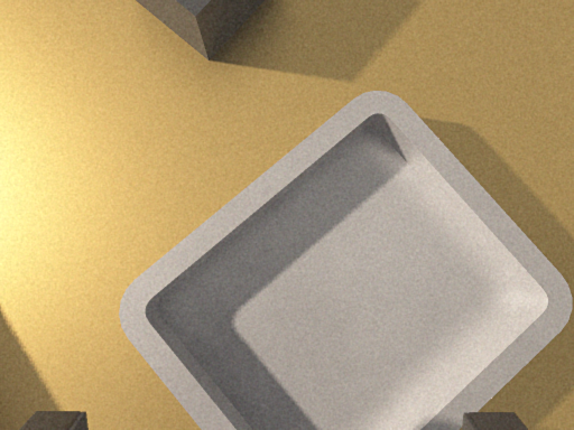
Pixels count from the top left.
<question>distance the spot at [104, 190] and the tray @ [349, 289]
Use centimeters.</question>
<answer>9.4 cm</answer>
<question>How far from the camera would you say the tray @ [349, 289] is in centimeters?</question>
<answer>15.0 cm</answer>
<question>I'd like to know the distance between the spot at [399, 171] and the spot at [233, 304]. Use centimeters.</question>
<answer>7.6 cm</answer>
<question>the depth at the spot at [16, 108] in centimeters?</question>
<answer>15.7 cm</answer>
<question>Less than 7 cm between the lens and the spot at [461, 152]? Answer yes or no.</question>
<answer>no</answer>
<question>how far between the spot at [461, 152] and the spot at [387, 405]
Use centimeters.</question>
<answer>9.5 cm</answer>
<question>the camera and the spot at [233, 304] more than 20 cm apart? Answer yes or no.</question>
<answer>no</answer>
